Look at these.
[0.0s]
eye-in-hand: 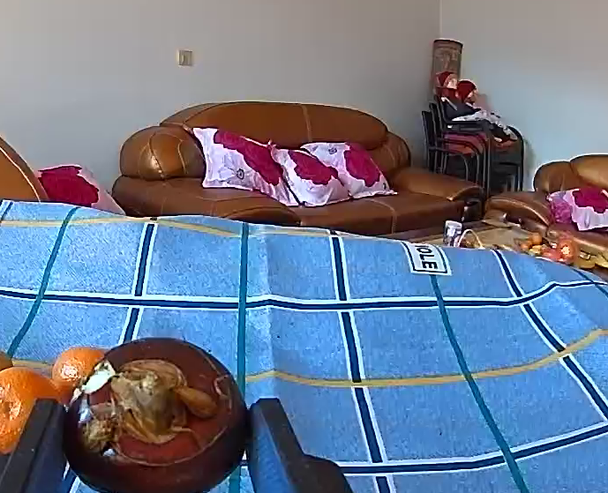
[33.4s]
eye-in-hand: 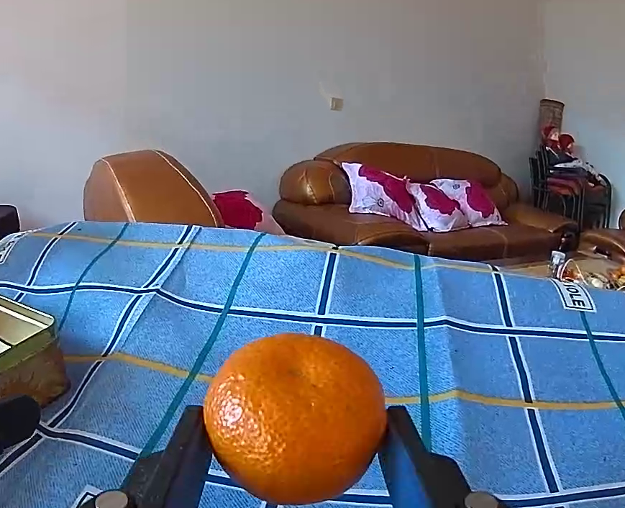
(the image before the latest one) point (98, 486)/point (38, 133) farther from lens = point (38, 133)
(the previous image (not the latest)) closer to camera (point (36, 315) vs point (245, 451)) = point (245, 451)
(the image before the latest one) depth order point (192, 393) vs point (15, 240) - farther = point (15, 240)
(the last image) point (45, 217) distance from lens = 2157 millimeters
